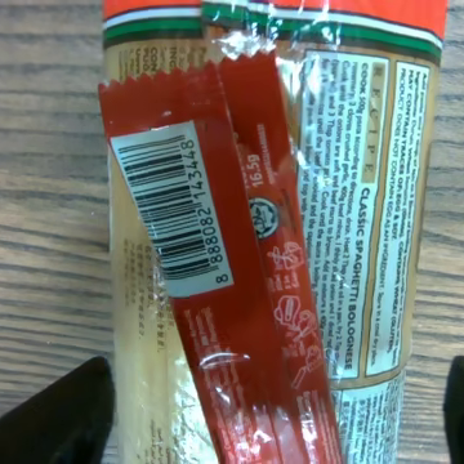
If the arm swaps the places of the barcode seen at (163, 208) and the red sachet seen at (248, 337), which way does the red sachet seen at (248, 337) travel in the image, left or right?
left

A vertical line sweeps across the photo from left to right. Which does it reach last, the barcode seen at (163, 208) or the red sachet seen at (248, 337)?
the red sachet

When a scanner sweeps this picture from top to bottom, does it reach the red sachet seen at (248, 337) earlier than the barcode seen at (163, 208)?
no

